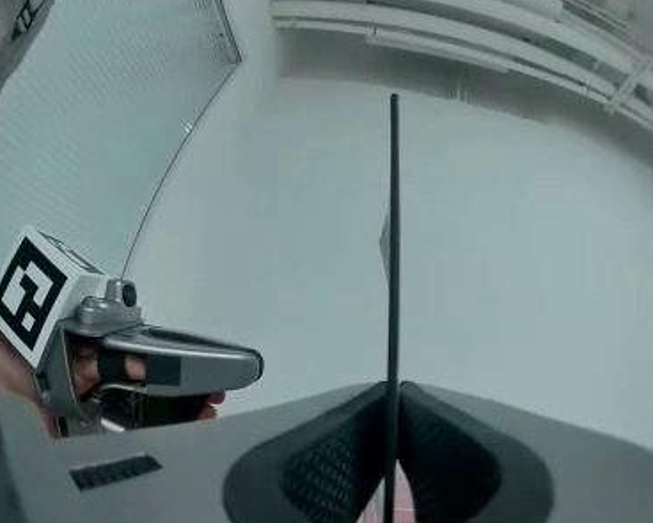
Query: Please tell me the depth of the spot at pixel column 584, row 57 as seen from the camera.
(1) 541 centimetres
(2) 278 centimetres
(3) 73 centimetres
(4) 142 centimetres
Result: (3) 73 centimetres
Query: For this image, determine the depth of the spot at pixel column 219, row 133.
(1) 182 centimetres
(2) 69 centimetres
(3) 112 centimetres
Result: (3) 112 centimetres
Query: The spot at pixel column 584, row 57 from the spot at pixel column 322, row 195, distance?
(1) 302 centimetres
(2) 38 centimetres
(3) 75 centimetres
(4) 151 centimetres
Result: (4) 151 centimetres
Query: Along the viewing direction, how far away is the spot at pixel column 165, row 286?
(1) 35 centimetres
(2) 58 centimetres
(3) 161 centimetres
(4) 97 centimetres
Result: (4) 97 centimetres
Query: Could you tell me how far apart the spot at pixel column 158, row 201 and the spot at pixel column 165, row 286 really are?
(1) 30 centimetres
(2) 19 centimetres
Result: (1) 30 centimetres
